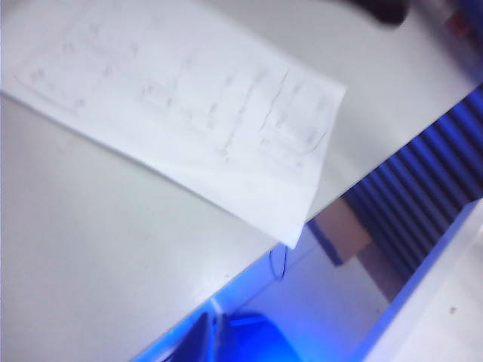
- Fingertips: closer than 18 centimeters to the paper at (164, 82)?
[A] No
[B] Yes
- A
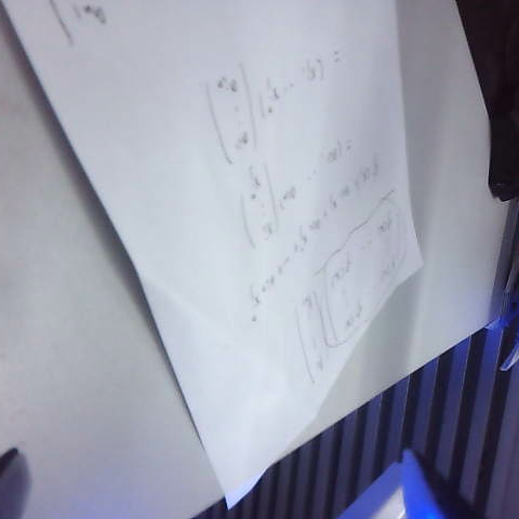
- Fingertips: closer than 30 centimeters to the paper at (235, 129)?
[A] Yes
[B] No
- A
